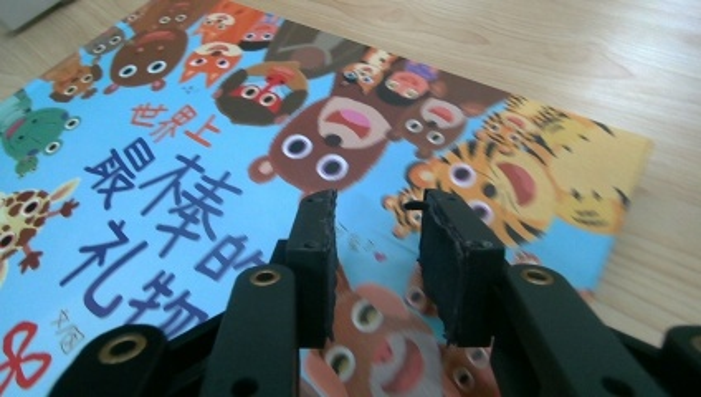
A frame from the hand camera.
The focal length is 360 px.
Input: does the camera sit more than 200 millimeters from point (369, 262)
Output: no
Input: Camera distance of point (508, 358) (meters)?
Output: Point (508, 358) sits about 0.068 meters away.
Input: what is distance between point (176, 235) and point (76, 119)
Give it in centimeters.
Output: About 9.4 centimeters apart.
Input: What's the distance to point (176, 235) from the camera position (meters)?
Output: 0.128 meters.
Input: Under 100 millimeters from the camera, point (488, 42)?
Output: no
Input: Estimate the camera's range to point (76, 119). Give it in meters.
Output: Estimated at 0.169 meters.
